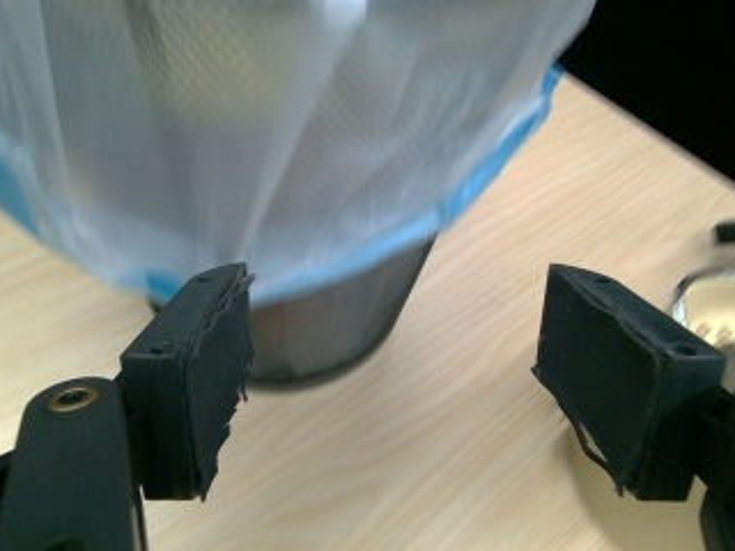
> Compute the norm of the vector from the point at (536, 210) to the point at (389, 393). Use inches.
Approximately 9.9 inches.
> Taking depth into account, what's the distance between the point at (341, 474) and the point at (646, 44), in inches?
approx 34.2 inches
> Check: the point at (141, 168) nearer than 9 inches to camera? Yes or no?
yes
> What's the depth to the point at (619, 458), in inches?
About 3.1 inches.
